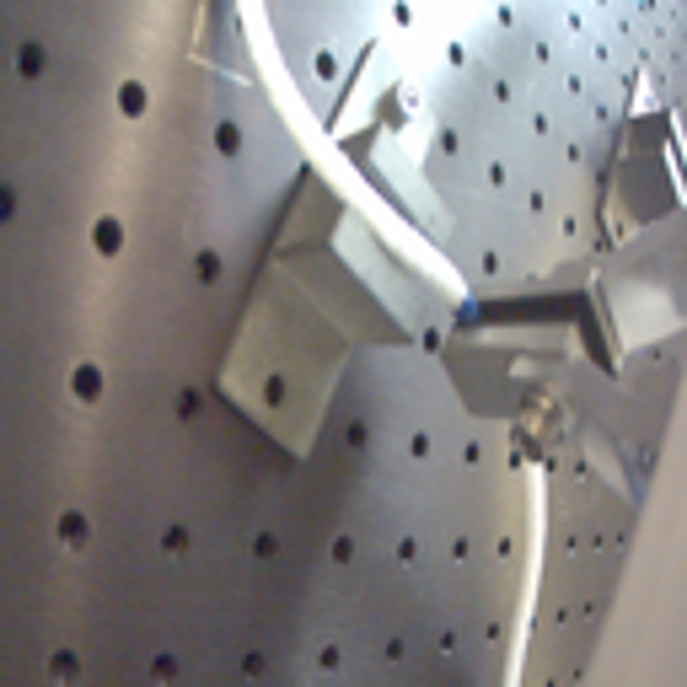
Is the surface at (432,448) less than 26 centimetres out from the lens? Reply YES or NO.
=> YES
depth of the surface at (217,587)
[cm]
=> Around 13.2 centimetres.
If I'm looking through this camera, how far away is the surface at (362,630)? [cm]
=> Estimated at 15.9 centimetres.
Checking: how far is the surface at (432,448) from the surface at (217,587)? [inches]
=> 2.9 inches
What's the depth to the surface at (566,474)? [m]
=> 0.221 metres from the camera.
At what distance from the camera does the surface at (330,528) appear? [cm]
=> Roughly 15.1 centimetres from the viewpoint.
